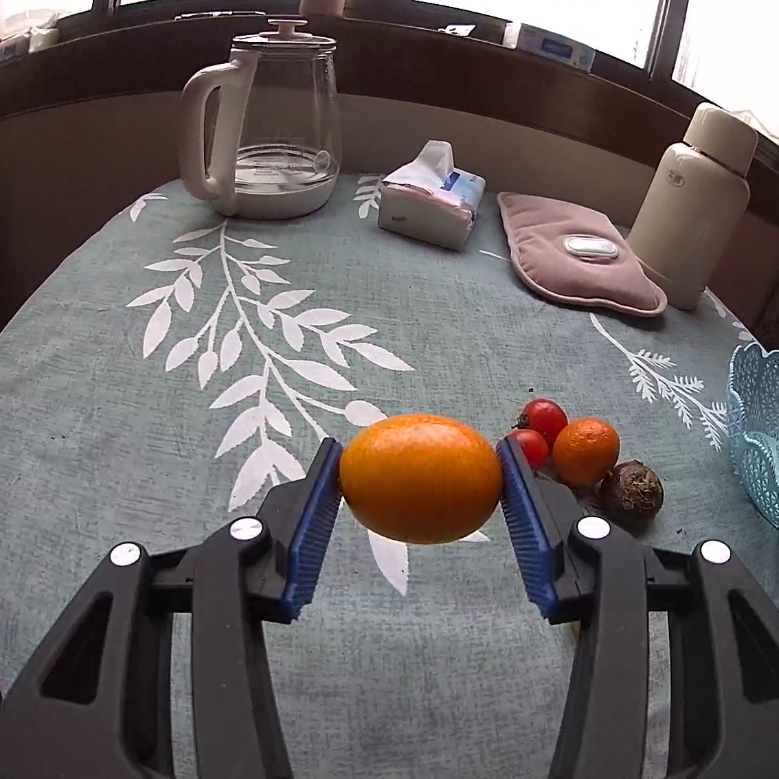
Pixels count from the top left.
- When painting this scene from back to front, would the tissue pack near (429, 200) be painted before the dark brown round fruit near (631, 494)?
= yes
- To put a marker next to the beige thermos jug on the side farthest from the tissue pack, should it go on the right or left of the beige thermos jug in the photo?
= right
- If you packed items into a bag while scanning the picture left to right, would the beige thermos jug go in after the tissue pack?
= yes
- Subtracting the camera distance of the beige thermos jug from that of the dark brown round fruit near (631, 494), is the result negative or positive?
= negative
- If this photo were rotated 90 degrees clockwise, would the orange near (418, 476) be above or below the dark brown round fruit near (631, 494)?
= above
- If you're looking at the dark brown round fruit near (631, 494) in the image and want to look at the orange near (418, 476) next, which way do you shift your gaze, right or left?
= left
